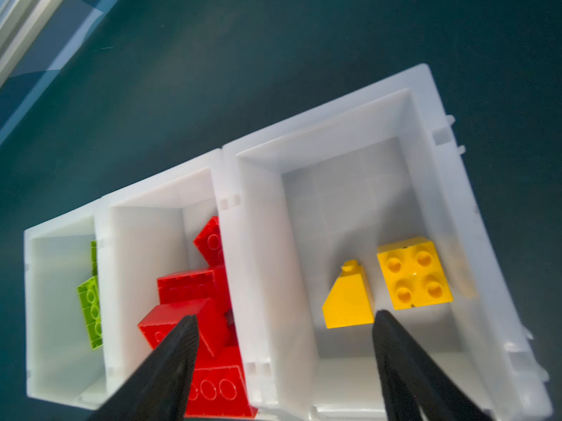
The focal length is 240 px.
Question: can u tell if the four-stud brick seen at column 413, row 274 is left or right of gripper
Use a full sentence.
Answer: To line up with the four-stud brick seen at column 413, row 274, the gripper must shift right.

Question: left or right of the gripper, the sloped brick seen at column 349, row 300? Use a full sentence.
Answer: In this image, the sloped brick seen at column 349, row 300 sits on the gripper's right.

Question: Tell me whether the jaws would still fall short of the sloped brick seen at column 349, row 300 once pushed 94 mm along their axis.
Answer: no

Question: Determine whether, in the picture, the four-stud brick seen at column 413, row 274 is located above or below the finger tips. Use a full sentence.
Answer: In the picture, the four-stud brick seen at column 413, row 274 is above the finger tips.

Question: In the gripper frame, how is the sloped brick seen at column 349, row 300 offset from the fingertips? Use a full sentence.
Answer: Measured from the fingertips in the gripper's frame, the sloped brick seen at column 349, row 300 lies 50 mm to the right, 47 mm down and 50 mm forward.

